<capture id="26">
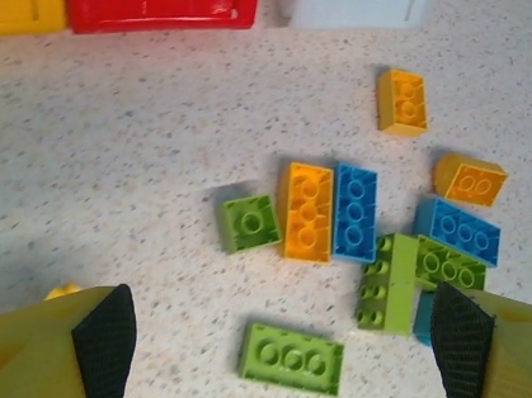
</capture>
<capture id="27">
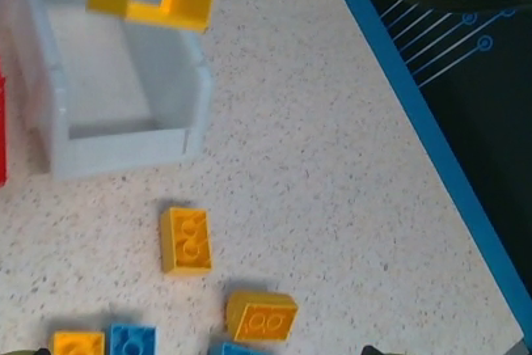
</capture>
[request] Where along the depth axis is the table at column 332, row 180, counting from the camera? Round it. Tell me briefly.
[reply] 51 cm or so.
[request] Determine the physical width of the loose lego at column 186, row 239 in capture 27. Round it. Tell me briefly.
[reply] I'd estimate 4 cm.
